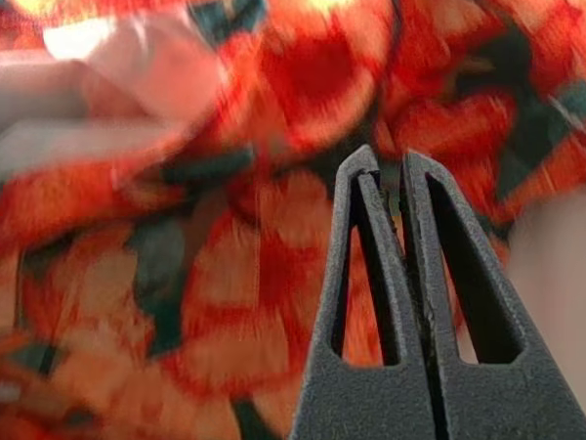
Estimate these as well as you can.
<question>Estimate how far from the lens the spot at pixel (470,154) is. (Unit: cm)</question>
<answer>26.1</answer>
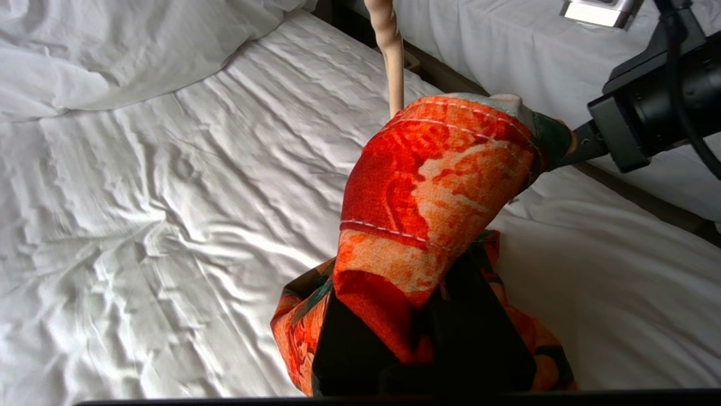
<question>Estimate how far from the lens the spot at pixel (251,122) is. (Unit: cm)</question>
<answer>70.0</answer>
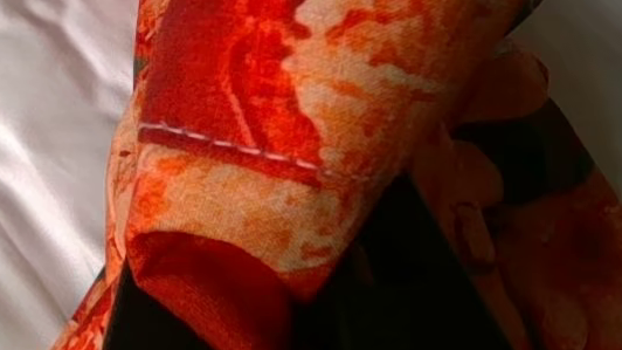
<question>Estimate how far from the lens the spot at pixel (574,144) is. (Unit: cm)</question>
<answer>35.3</answer>
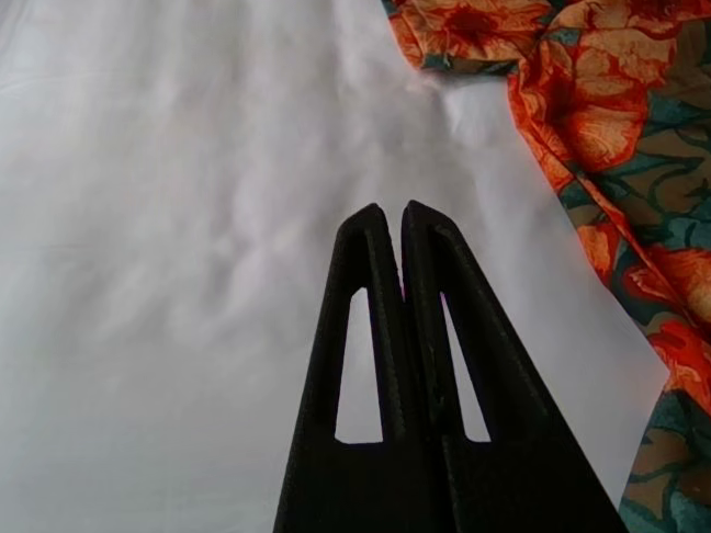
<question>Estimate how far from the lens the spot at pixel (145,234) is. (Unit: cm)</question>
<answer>35.4</answer>
